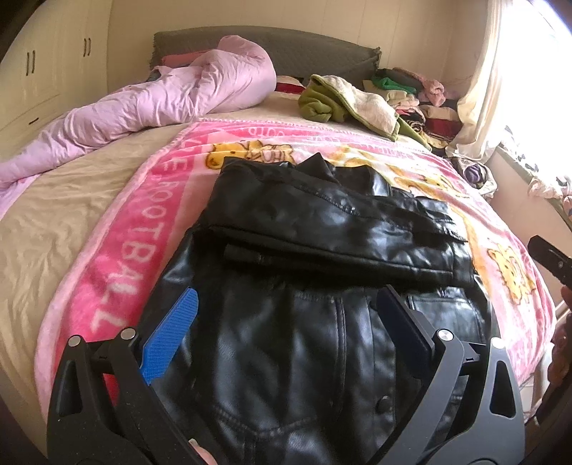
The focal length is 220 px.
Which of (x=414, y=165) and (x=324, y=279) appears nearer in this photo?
(x=324, y=279)

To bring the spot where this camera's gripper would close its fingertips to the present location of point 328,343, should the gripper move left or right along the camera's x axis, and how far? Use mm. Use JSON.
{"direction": "right", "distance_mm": 38}

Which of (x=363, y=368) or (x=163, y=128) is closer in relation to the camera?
(x=363, y=368)

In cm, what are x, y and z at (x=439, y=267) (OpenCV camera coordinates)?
(20.5, 5.2, 23.9)

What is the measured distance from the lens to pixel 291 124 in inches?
27.65

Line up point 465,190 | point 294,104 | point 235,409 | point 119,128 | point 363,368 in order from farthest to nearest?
point 294,104 → point 465,190 → point 119,128 → point 363,368 → point 235,409

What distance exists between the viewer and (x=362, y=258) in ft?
0.781

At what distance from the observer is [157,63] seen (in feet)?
4.364

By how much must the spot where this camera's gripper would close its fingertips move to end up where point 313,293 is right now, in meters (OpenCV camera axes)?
(0.028, 0.032, 0.088)

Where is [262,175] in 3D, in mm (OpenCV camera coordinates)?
(-35, -80, 322)

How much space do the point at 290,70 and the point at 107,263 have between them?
6.478 feet

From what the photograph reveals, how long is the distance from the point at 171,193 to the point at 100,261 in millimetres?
161

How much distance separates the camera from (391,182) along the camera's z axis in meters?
0.491

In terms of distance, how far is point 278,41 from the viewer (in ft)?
4.641

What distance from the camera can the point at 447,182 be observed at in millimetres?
609

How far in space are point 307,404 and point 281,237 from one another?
17.0 cm

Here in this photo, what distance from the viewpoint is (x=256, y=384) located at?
0.462 feet

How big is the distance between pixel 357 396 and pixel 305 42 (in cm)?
220.0

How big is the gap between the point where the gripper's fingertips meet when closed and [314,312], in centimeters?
8.5

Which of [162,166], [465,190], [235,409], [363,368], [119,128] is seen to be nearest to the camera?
[235,409]

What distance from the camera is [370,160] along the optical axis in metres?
0.560

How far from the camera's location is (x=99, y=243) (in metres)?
0.231

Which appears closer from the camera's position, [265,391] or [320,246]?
[265,391]

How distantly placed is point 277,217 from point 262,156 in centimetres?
24.7

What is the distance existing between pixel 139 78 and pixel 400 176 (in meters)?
2.556

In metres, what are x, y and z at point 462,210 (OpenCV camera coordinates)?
(0.479, -0.050, 0.458)

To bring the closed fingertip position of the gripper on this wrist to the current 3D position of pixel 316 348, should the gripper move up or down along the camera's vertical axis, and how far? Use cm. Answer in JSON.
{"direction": "down", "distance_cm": 6.9}
